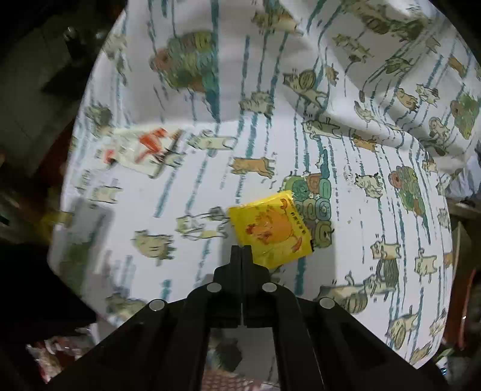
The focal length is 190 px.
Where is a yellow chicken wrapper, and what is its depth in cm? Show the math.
Location: (269, 224)
Opposite edges: (239, 242), (301, 218)
Span in the image = √((301 − 239)² + (242 − 218)²) = 66 px
Actual span ≈ 5.6 cm
Depth = focal length × actual span ÷ span in the image = 190 × 5.6 ÷ 66 = 16.1 cm
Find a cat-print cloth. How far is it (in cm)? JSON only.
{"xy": [212, 106], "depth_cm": 19.1}
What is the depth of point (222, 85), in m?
0.166
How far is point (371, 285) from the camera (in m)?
0.121
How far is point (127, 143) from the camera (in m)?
0.193
